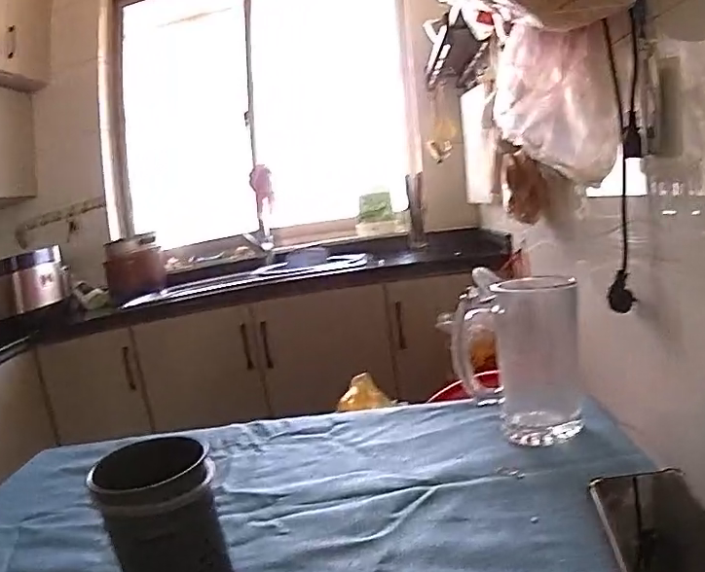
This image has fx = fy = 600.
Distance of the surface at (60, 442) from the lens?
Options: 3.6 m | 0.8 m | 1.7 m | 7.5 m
1.7 m

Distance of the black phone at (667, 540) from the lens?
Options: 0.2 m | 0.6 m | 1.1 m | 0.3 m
0.3 m

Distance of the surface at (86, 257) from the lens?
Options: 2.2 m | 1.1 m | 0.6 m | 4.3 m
2.2 m

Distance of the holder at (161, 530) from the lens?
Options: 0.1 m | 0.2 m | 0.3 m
0.3 m

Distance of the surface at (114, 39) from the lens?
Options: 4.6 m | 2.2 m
2.2 m

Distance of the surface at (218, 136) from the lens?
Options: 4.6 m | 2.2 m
2.2 m

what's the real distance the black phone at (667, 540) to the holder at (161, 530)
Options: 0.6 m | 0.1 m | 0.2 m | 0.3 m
0.3 m

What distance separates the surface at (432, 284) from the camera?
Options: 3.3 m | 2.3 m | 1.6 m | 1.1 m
1.6 m

